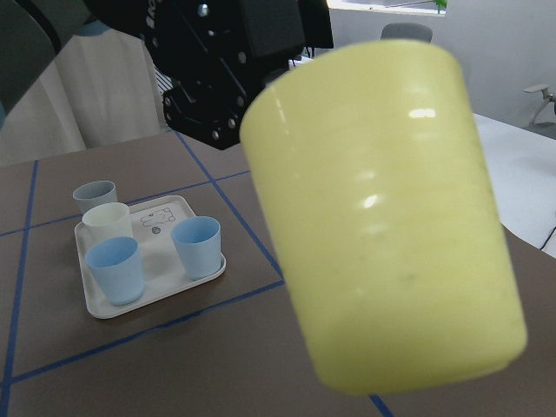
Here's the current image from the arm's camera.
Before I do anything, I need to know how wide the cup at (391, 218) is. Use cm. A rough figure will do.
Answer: 8
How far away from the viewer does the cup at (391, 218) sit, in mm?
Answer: 124
